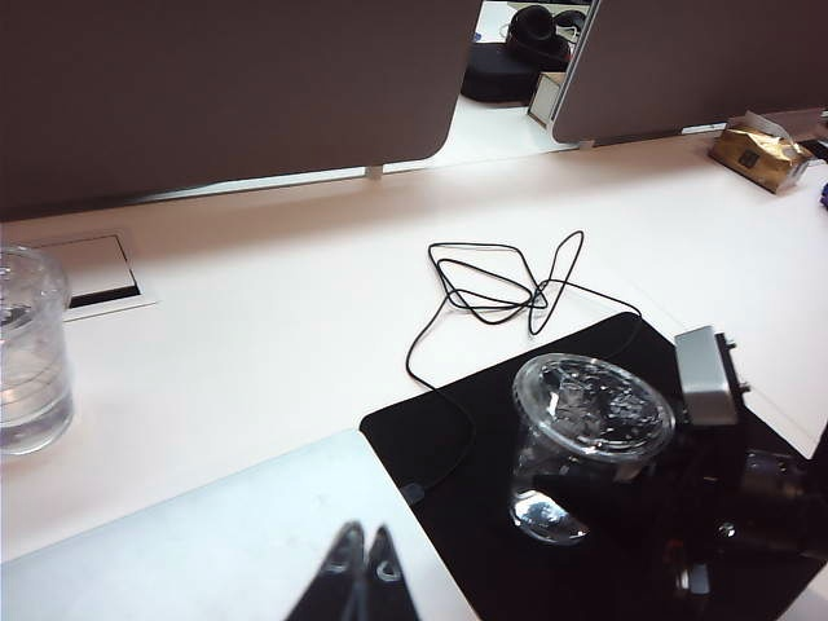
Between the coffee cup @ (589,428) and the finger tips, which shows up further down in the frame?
The finger tips.
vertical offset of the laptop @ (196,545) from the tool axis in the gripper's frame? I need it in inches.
Down: 8.9 in.
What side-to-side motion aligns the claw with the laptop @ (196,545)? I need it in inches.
Left: 5.3 in.
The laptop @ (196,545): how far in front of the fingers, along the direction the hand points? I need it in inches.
7.3 in.
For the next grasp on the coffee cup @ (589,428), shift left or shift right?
Right.
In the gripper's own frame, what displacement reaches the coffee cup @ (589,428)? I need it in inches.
Right: 4.2 in / down: 6.1 in / forward: 8.3 in.
